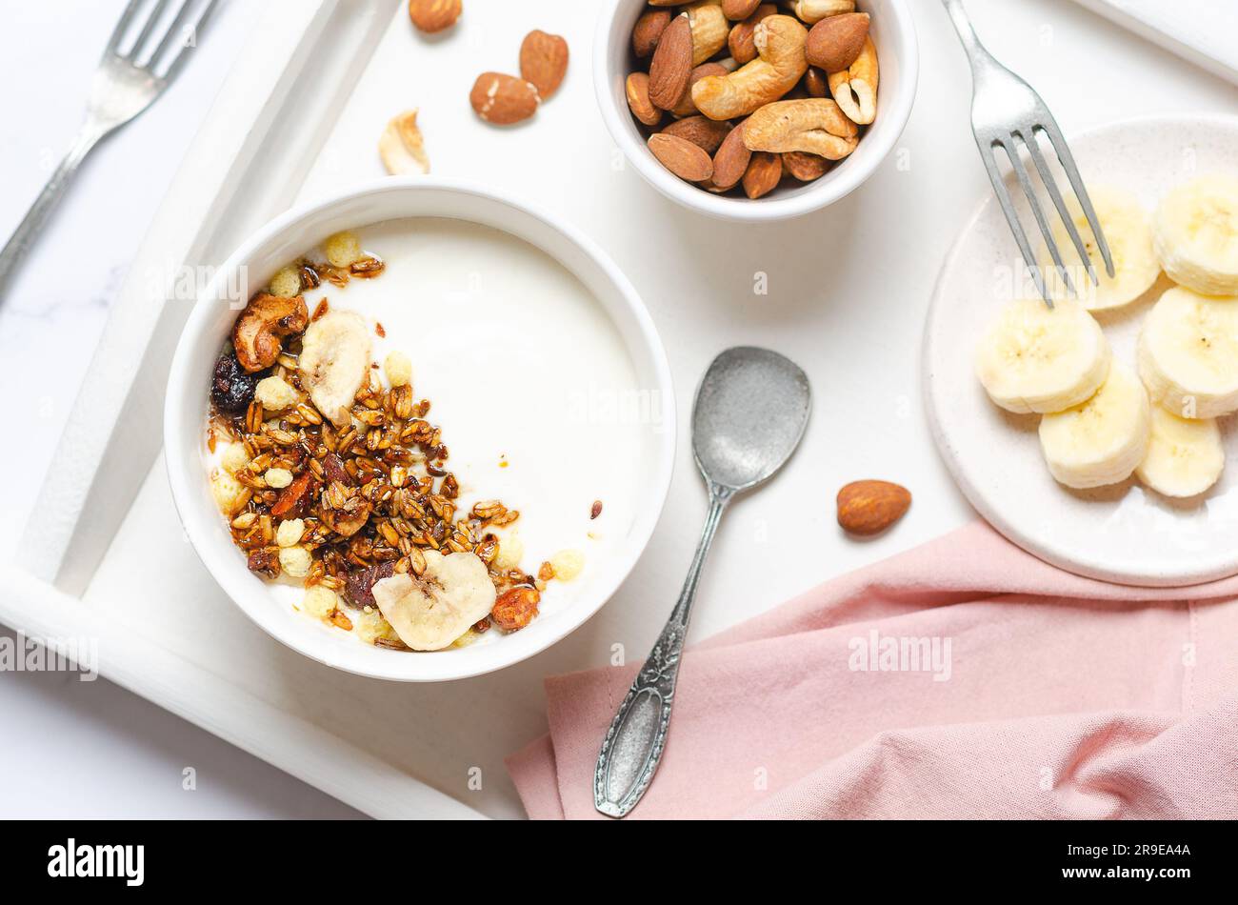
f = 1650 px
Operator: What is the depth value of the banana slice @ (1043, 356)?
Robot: About 0.470 metres from the camera.
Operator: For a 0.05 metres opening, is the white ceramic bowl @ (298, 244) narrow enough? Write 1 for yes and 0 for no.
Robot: 0
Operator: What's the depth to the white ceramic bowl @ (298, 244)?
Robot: That's 0.436 metres.
